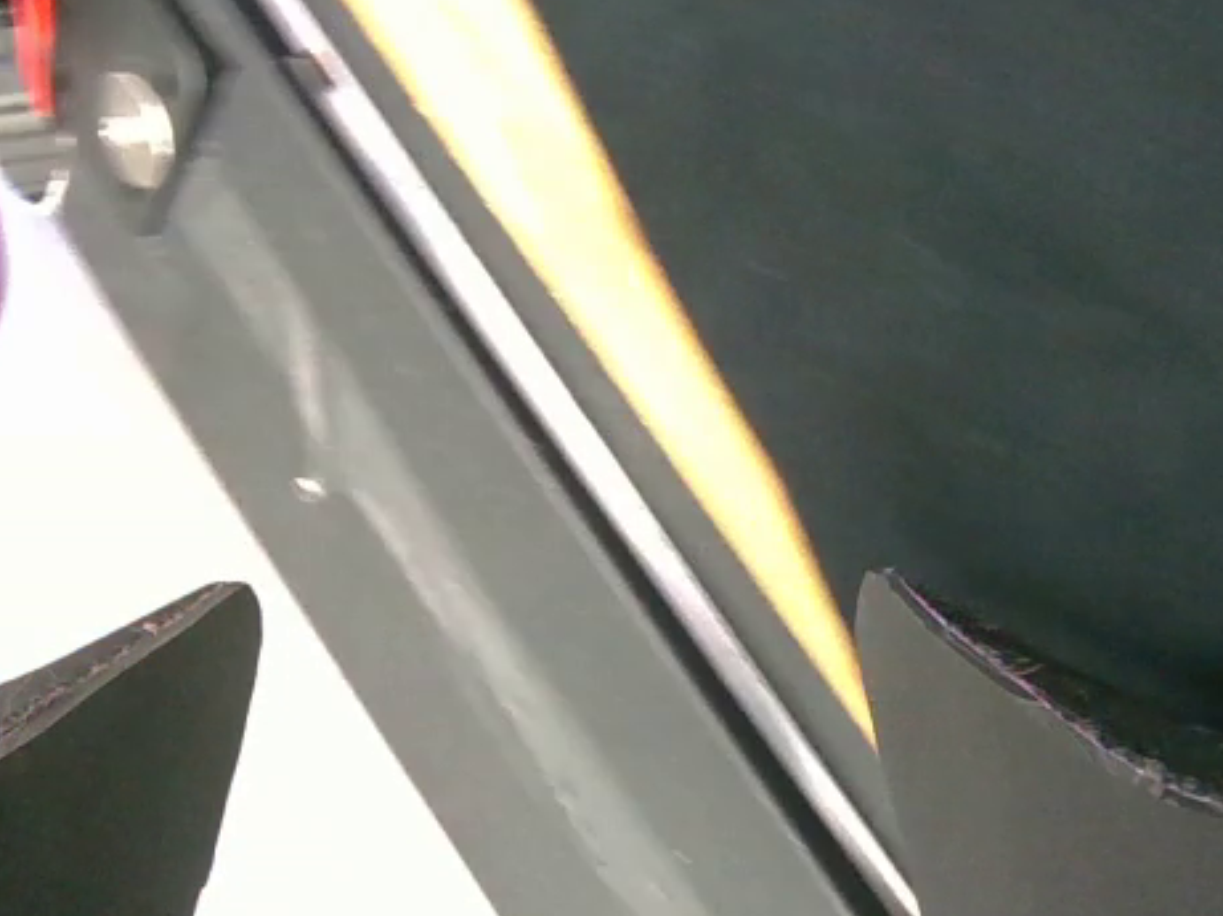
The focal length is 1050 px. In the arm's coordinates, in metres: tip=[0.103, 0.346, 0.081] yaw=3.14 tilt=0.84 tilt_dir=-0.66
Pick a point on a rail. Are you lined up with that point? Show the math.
Rail: pixel (481, 617)
Where the gripper would land if lowered straight down: (768, 480)
Offset right in the picture ≈ -0.082 m
Offset up in the picture ≈ -0.061 m
Picture right, in the arm's axes = (cos(yaw), sin(yaw)) = (cos(3.14), sin(3.14)) = (-1.000, 0.002)
Picture up, in the arm's axes = (-sin(yaw), cos(yaw)) = (-0.002, -1.000)
Move = offset right × picture right + offset up × picture up = -0.082 × (-1.000, 0.002) + (-0.061) × (-0.002, -1.000) = (0.082, 0.061) m
Goal = tip + move = (0.103, 0.346) + (0.082, 0.061) = (0.185, 0.407) m
Distance to move = √(0.082² + 0.061²) = 0.102 m
Lined up (within 0.02 m)? 0.102 ≥ 0.02, so no
